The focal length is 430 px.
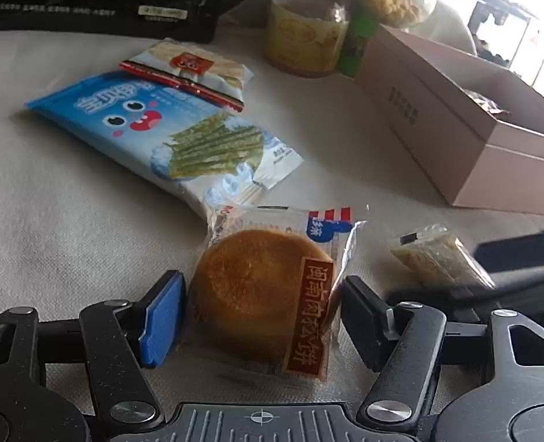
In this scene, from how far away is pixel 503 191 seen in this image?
0.29m

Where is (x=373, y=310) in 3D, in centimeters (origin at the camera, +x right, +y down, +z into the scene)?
(2.8, 2.5, 11.8)

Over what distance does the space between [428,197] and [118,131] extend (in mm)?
205

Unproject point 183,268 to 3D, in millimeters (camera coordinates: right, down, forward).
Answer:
(-37, 20, 179)

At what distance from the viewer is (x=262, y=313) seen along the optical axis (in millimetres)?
138

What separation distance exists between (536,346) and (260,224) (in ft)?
0.34

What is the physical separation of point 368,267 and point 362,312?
0.10m

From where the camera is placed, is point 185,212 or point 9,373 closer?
point 9,373

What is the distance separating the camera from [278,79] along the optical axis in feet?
1.26

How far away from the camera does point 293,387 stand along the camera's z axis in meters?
0.14

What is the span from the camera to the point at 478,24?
7.728 feet

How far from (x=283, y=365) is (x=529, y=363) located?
0.256 feet

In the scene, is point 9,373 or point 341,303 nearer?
point 9,373

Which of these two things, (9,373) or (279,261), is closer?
(9,373)

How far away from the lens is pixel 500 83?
451mm

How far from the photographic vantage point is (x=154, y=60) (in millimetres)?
273

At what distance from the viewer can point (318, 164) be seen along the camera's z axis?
0.28m
